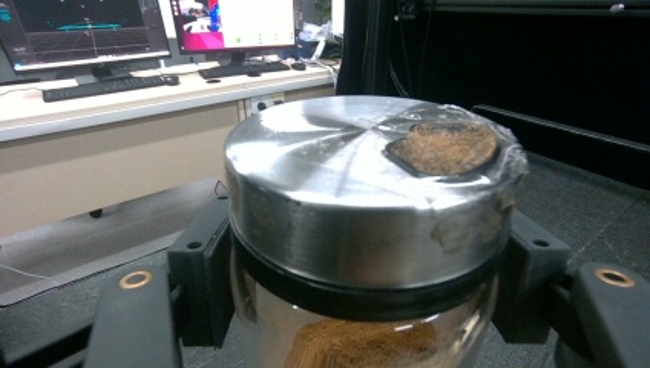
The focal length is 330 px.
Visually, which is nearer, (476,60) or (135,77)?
(476,60)

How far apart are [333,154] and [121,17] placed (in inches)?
76.30

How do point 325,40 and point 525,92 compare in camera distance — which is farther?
point 325,40

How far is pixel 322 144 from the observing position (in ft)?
0.23

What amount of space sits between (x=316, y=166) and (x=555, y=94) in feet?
3.81

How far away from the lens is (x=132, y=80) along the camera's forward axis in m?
1.52

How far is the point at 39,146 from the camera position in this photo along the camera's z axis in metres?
1.20

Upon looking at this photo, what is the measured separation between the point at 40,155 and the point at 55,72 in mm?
548

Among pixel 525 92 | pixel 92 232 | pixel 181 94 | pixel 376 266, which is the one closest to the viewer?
pixel 376 266

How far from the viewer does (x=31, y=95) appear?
4.450 feet

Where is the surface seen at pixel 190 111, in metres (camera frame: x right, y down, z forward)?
(-0.585, -0.320, 1.450)

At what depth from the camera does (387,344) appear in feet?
0.20

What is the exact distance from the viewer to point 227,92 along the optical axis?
4.874ft

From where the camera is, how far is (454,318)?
2.56 inches

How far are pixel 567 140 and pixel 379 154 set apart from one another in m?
1.15

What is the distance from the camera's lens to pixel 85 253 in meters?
1.56

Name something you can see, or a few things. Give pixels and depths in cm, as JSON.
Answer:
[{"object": "jar", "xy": [361, 190], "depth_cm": 5.6}]

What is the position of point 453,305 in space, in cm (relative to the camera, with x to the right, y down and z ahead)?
(2.4, 2.3, 6.3)
